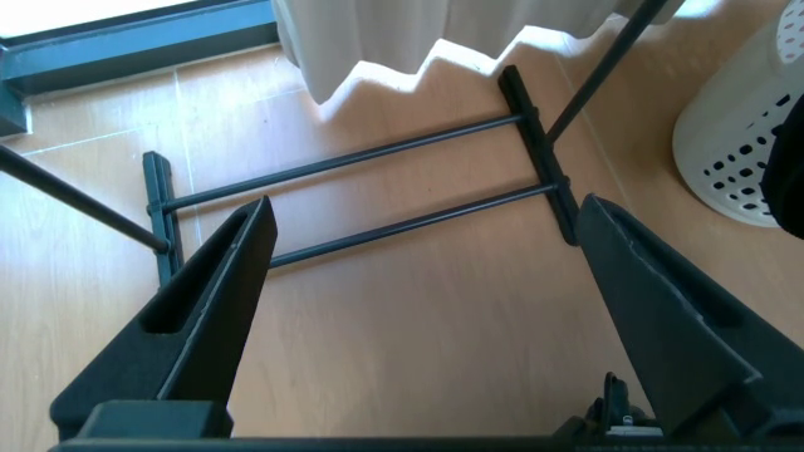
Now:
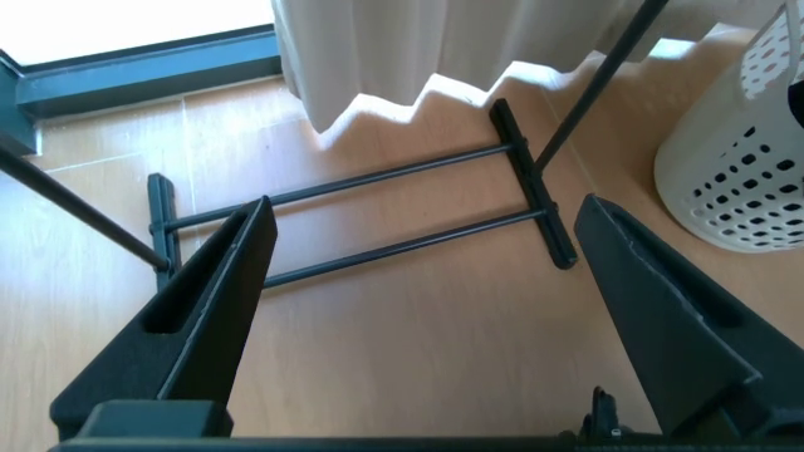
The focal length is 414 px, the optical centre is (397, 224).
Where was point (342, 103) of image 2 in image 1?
[342, 72]
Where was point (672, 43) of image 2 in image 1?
[699, 1]
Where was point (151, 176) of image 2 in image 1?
[146, 154]
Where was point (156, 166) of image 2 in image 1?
[151, 143]
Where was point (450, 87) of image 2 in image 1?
[456, 53]
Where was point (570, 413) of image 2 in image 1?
[582, 391]
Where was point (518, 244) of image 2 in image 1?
[527, 220]
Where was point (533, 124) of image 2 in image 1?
[545, 93]
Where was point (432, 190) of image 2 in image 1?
[438, 164]
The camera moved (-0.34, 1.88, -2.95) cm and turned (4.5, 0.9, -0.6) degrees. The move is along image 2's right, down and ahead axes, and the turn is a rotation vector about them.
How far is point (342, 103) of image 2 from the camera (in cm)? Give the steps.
Match in image 1: (342, 72)
Lens distortion: small
Corrected for the turn = (342, 72) rotated by (-4.5, -0.9, 0.6) degrees = (338, 107)
Parallax in x = 338 − 342 = -4 px, too small to triangulate
Depth ≈ 89.4 cm
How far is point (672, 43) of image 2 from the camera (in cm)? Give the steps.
Match in image 1: (699, 1)
Lens distortion: small
Corrected for the turn = (699, 1) rotated by (-4.5, -0.9, 0.6) degrees = (680, 46)
Parallax in x = 680 − 672 = 8 px, too small to triangulate
Depth ≈ 110.3 cm
